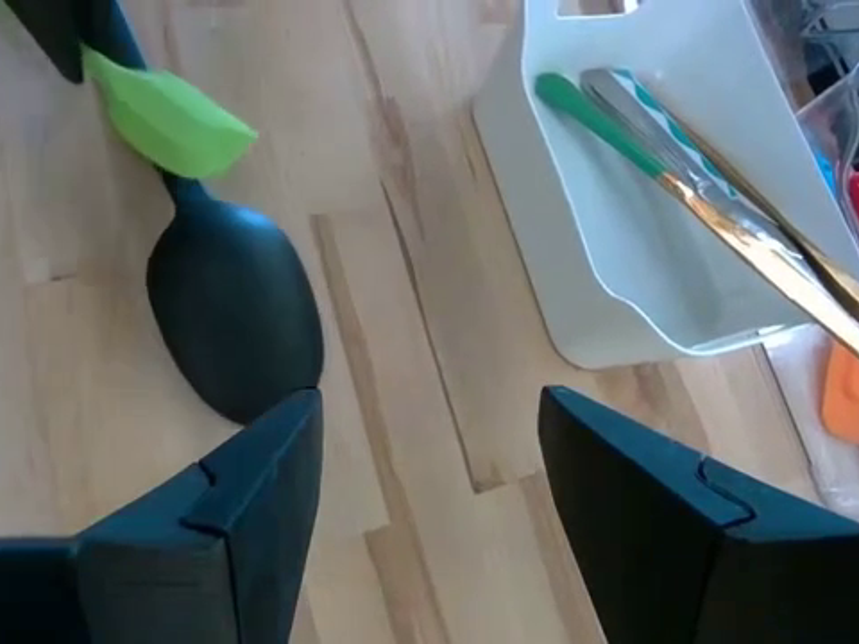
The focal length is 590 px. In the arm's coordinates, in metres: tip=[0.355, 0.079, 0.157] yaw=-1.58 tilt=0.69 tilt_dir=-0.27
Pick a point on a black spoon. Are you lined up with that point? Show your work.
Black spoon: pixel (235, 306)
Spot straight below the gripper: (334, 465)
Error right in the image: about -0.048 m
Error up in the image: about 0.064 m
Image right, in the arm's axes = (cos(yaw), sin(yaw)) = (cos(-1.58), sin(-1.58)) = (-0.009, -1.000)
Image up, in the arm's axes = (-sin(yaw), cos(yaw)) = (1.000, -0.009)
Move = error right * image right + error up * image up = -0.048 * (-0.009, -1.000) + 0.064 * (1.000, -0.009) = (0.064, 0.047) m
Target = tip + move = (0.355, 0.079) + (0.064, 0.047) = (0.419, 0.126) m
Length of the move = sqrt(0.064^2 + 0.047^2) = 0.079 m
Lined up (within 0.02 m)? 0.079 >= 0.02, so no
